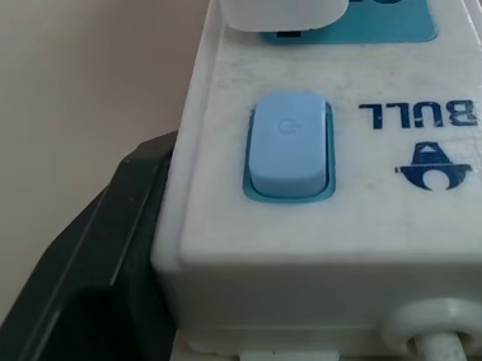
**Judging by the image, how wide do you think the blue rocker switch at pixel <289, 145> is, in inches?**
0.5 inches

